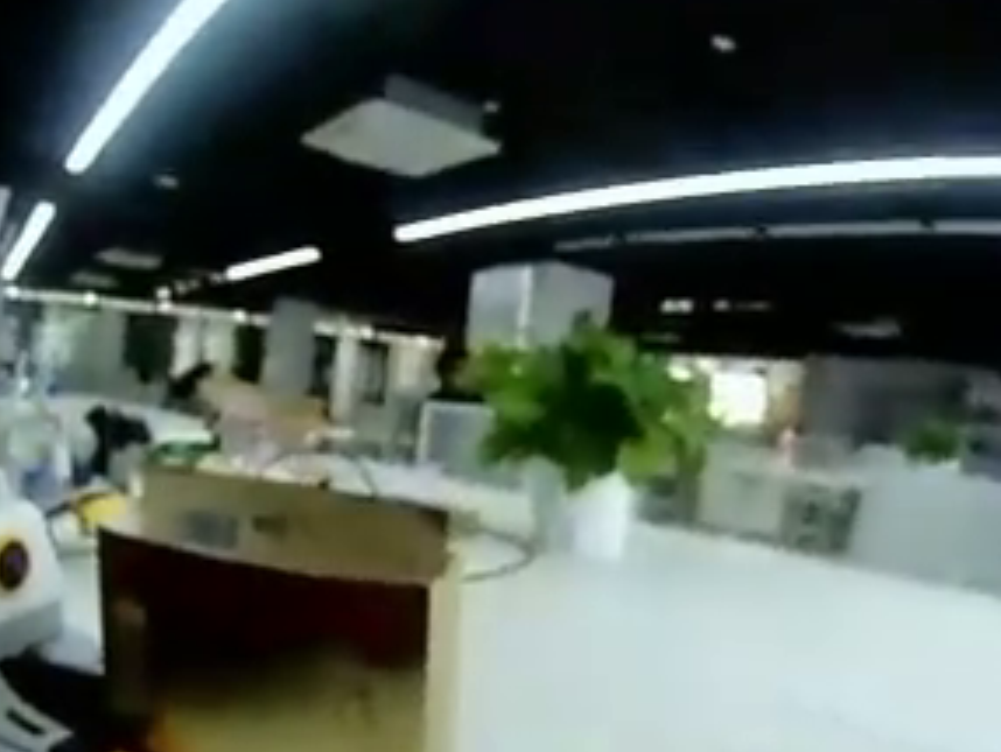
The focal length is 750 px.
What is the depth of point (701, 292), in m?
5.817
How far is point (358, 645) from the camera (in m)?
0.212
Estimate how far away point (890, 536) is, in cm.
116.2
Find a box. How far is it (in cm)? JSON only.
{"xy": [274, 617], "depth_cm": 21.3}
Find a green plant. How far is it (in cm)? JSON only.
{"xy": [593, 407], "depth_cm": 96.2}
